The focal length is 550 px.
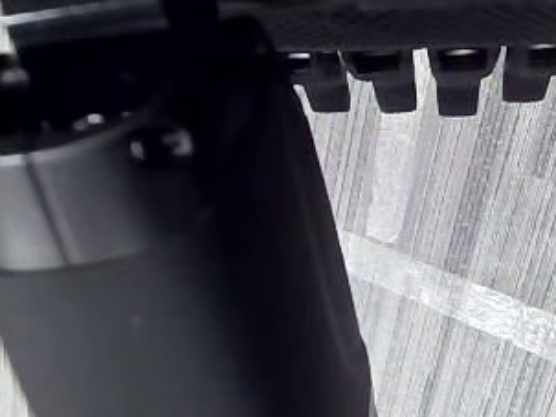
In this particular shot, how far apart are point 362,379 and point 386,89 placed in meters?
0.07

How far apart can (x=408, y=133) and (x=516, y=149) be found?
144 millimetres

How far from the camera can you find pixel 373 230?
0.76 metres

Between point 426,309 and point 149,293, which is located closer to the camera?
point 149,293

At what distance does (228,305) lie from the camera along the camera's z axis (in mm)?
58

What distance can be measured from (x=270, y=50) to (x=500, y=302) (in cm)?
67.6

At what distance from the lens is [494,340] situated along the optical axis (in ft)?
2.24

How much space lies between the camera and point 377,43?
7.4 centimetres

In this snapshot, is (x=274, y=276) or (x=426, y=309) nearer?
(x=274, y=276)

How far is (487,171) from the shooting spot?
2.119ft

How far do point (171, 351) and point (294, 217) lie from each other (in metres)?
0.02

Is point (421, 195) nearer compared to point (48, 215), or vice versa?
point (48, 215)

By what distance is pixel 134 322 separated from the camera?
56 millimetres

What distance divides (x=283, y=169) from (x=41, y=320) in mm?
27

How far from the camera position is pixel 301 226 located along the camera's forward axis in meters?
0.06

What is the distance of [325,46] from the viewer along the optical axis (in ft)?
0.25

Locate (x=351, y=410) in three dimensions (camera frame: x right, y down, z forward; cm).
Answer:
(1.0, 2.7, 7.4)

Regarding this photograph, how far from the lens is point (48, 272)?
5.5 cm

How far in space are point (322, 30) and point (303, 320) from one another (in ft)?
0.11

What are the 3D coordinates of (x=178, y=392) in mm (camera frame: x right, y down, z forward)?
(-9, 18, 58)

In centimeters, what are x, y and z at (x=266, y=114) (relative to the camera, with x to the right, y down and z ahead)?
(-0.1, -1.0, 6.2)
